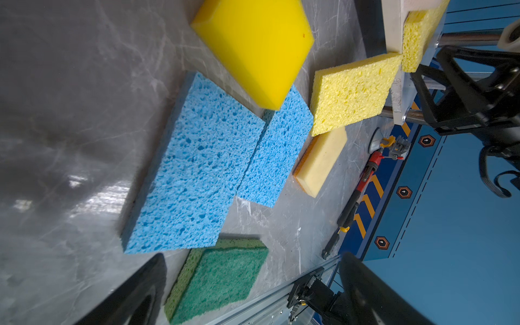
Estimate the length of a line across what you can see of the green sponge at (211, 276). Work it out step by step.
Real span ≈ 12.0 cm
Endpoints: (171, 292), (266, 255)
Span in the image = √((266 - 171)² + (292 - 255)²) = 102 px
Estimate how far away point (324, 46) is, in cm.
22.5
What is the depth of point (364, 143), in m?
0.487
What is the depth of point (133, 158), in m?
0.119
